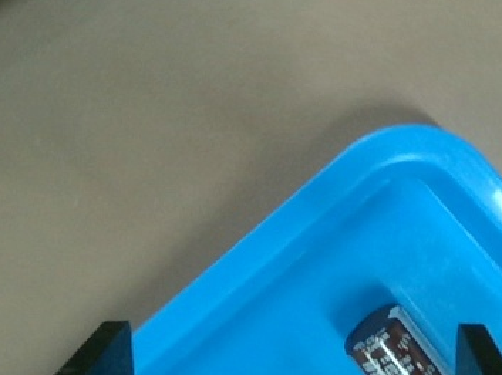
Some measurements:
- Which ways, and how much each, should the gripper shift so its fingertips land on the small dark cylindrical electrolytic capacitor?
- 0.040 metres right, then 0.035 metres down, then 0.056 metres forward
